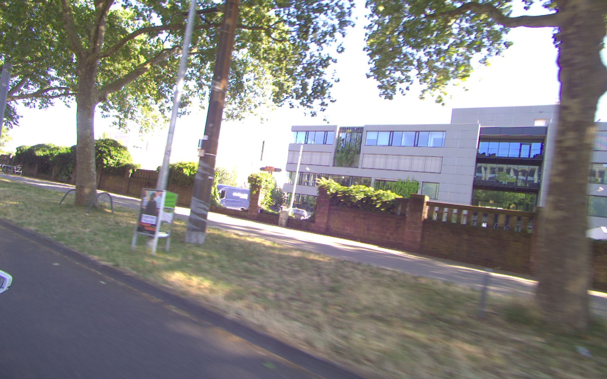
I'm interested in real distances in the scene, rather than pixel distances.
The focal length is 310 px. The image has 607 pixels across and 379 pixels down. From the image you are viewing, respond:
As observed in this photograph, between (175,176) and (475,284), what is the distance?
806 inches

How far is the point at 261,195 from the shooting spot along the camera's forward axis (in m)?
18.8

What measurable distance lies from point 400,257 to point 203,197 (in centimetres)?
745

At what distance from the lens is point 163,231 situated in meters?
6.25

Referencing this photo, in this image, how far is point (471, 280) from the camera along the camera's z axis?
890 cm

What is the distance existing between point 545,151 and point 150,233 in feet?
160

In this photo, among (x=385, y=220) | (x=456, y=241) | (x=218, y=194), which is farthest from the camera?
(x=218, y=194)

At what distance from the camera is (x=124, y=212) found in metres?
12.4

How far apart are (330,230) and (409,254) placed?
442cm

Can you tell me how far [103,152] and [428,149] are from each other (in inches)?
1632

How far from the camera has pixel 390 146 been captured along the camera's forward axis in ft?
164

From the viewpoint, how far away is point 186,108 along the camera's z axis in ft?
67.4

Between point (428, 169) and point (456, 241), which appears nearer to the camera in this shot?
point (456, 241)

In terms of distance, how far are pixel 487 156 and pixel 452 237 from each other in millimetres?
37160

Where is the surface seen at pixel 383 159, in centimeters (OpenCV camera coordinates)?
(1268, -605, 5047)

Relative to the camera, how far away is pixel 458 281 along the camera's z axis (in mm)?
8444

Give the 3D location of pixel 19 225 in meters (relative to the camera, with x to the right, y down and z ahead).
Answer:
(-6.32, 0.58, 6.91)

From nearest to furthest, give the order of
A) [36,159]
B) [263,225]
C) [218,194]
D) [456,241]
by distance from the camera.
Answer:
[456,241], [263,225], [218,194], [36,159]

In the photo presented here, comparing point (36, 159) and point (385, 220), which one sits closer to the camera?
point (385, 220)

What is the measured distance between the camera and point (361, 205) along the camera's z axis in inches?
608

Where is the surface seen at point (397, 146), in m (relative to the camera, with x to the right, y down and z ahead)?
(16.46, -8.85, 55.53)

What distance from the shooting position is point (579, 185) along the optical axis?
4474mm

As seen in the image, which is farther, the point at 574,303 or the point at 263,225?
the point at 263,225
